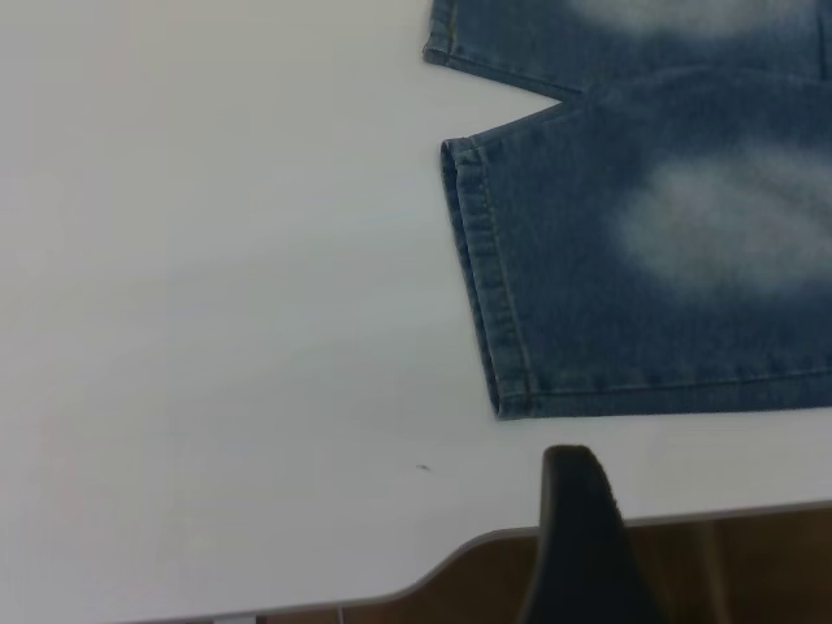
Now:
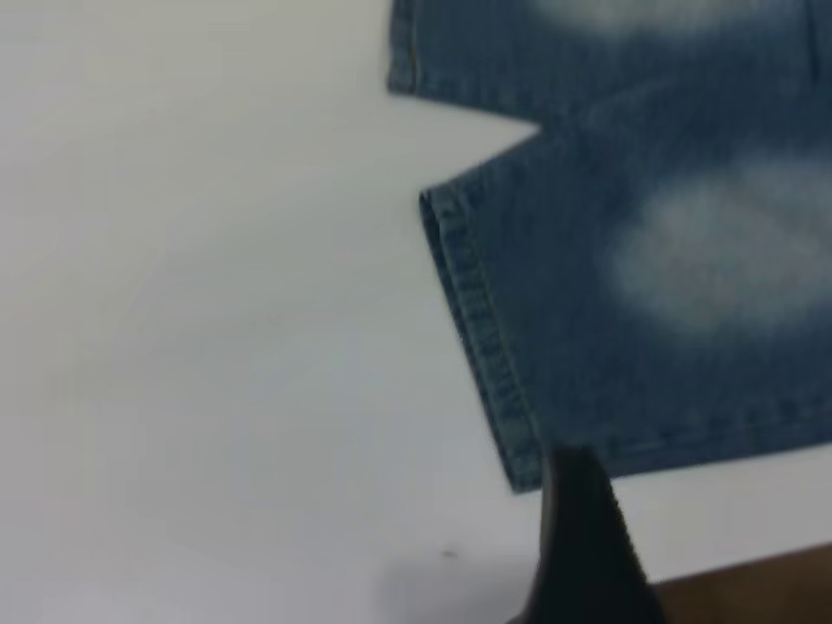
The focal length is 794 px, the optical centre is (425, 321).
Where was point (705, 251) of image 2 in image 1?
[708, 221]
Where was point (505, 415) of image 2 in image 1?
[498, 343]
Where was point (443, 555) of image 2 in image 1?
[420, 465]
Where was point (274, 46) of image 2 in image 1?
[326, 15]
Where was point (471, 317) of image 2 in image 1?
[476, 254]
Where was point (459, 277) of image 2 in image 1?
[470, 219]
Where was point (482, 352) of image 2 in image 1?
[483, 287]
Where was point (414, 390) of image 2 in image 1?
[412, 316]
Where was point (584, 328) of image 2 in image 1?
[584, 275]
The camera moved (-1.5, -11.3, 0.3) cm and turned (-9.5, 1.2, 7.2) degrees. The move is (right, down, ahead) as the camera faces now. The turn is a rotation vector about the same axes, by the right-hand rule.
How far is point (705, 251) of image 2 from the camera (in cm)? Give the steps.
Same point in image 1: (708, 221)
Lens distortion: small
Corrected for the turn = (708, 221) rotated by (9.5, -1.2, -7.2) degrees = (676, 49)
Shift in y = 49 - 251 = -202 px
Pixels from centre = 49 - 321 = -272 px
Depth = (focal length × move down - pixels from centre × move ahead) / shift = (794 × (-11.3) - (-272) × 0.3) / (-202) = (-8972.2 - (-81.6)) / (-202) = -8890.6 / (-202) = 44.0 cm
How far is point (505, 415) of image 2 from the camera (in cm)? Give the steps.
Same point in image 1: (498, 343)
Lens distortion: small
Corrected for the turn = (498, 343) rotated by (9.5, -1.2, -7.2) degrees = (476, 203)
Shift in y = 203 - 415 = -212 px
Pixels from centre = 203 - 321 = -118 px
Depth = (focal length × move down - pixels from centre × move ahead) / shift = (794 × (-11.3) - (-118) × 0.3) / (-212) = (-8972.2 - (-35.4)) / (-212) = -8936.8 / (-212) = 42.2 cm
